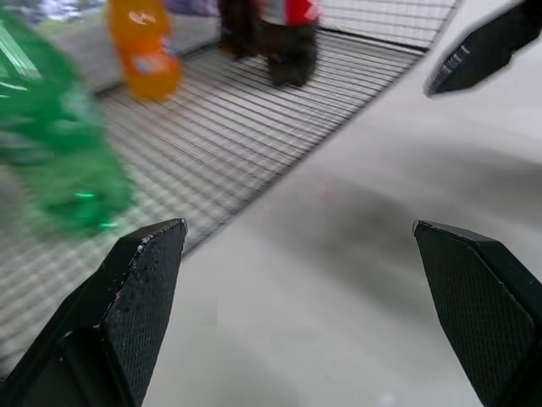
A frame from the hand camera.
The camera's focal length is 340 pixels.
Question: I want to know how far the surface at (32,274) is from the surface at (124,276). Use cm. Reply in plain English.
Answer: The distance separating the surface at (32,274) and the surface at (124,276) is roughly 19.4 centimeters.

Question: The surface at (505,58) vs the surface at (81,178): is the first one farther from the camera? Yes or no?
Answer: No

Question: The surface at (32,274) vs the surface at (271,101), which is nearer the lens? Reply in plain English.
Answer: Of the surface at (32,274) and the surface at (271,101), the lower depth value goes to the surface at (32,274).

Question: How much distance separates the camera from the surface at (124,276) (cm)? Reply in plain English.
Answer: Along the camera's viewing axis, the surface at (124,276) is 6.4 centimeters out.

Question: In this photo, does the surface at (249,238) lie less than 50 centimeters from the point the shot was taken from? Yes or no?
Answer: Yes

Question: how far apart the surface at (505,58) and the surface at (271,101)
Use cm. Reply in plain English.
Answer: Measured in 3D, the distance from the surface at (505,58) to the surface at (271,101) is 21.8 centimeters.

